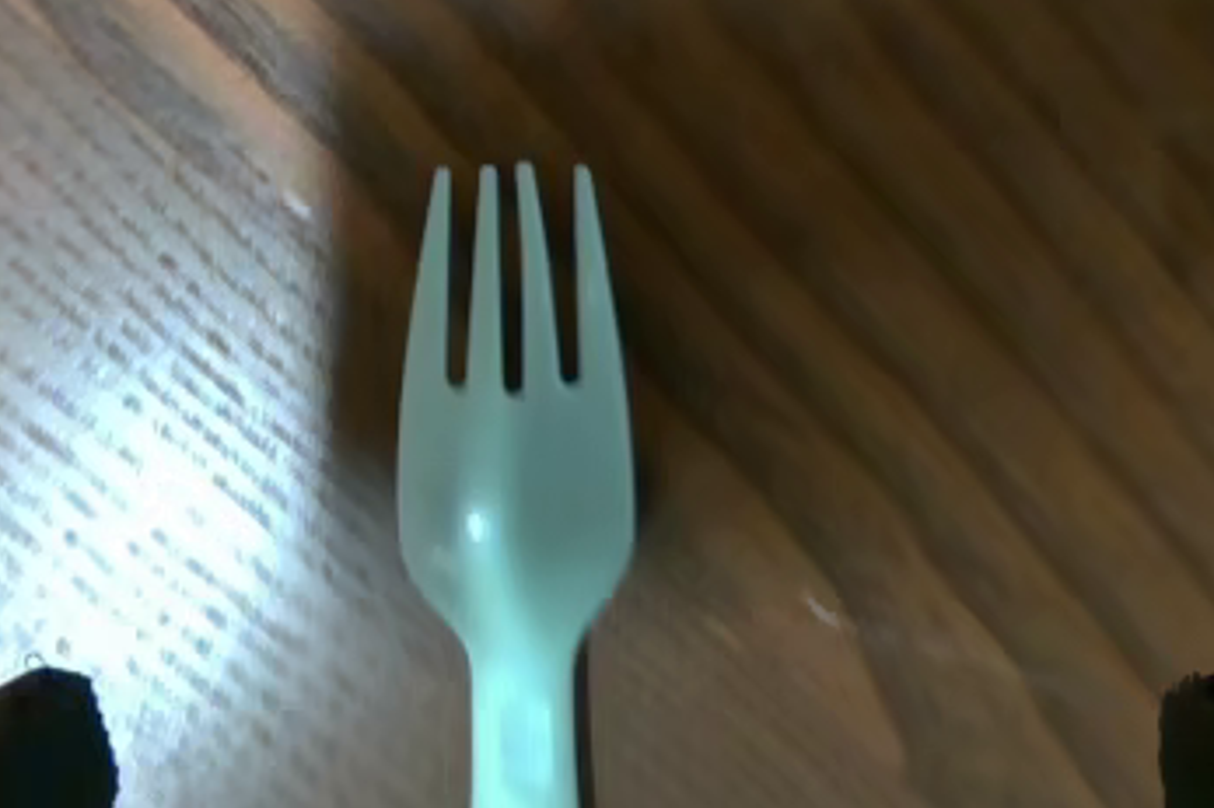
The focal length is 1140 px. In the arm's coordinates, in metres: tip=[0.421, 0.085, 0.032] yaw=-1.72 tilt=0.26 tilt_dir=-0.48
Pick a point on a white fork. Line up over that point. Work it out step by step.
White fork: pixel (516, 459)
Going straight down, the gripper lands at: (588, 576)
Error right in the image ≈ -0.008 m
Error up in the image ≈ 0.014 m
Image right, in the arm's axes = (cos(yaw), sin(yaw)) = (cos(-1.72), sin(-1.72)) = (-0.149, -0.989)
Image up, in the arm's axes = (-sin(yaw), cos(yaw)) = (0.989, -0.149)
Move = error right * image right + error up * image up = -0.008 * (-0.149, -0.989) + 0.014 * (0.989, -0.149) = (0.015, 0.006) m
New position = tip + move = (0.421, 0.085) + (0.015, 0.006) = (0.436, 0.091) m
Length of the move = sqrt(0.015^2 + 0.006^2) = 0.016 m
Already lined up (within 0.02 m)? 0.016 < 0.02, so yes
